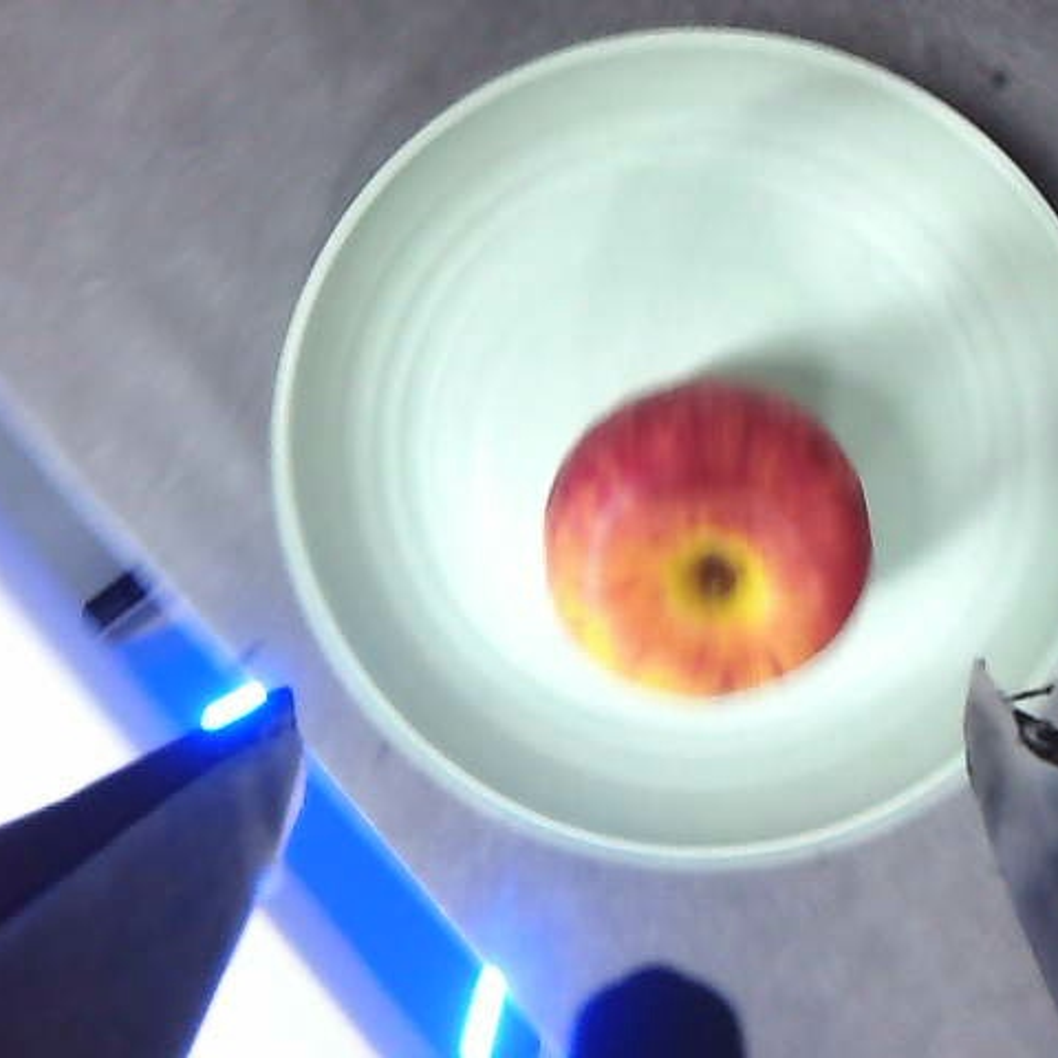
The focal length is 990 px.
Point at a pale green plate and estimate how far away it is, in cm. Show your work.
Position in the image: (646, 210)
Edge pixels: (403, 748), (992, 146)
Apparent size = √((992 − 403)² + (748 − 146)²) = 842 px
Physical size ≈ 20.3 cm
Depth = focal length × physical size ÷ apparent size = 990 × 20.3 ÷ 842 = 23.9 cm
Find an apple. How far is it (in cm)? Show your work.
Position in the image: (708, 549)
Edge pixels: (550, 576), (862, 498)
Apparent size = √((862 − 550)² + (576 − 498)²) = 322 px
Physical size ≈ 6.6 cm
Depth = focal length × physical size ÷ apparent size = 990 × 6.6 ÷ 322 = 20.3 cm
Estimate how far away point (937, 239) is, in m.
0.232
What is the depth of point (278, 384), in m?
0.245
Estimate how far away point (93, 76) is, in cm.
25.7
